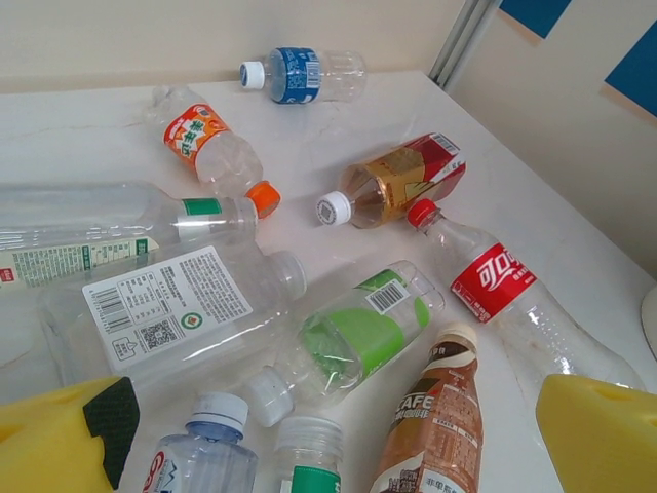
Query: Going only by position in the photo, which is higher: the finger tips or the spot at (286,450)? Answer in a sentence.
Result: In the photo, the finger tips appear higher than the spot at (286,450).
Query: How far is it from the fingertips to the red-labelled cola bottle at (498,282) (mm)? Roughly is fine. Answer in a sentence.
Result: Distance from the claw tips to the red-labelled cola bottle at (498,282) is estimated at 287mm.
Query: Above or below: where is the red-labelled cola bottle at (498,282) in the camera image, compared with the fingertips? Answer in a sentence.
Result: The red-labelled cola bottle at (498,282) appears above the fingertips in the camera image.
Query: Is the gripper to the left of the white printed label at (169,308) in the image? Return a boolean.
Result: false
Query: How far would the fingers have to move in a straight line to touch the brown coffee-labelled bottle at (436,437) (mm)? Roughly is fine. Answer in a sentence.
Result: The distance from the fingertips to the brown coffee-labelled bottle at (436,437) is 174mm.
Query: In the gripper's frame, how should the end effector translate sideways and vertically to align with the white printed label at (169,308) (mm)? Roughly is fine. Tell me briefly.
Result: Shift 100mm to the left and 69mm down.
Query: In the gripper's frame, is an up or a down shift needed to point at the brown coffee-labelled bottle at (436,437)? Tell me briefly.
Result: You'd move down.
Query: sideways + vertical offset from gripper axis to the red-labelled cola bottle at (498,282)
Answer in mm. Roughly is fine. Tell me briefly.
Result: You'd move 141mm to the right and 105mm down.
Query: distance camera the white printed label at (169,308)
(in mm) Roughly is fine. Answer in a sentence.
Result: The white printed label at (169,308) has a depth from the camera of 246mm.
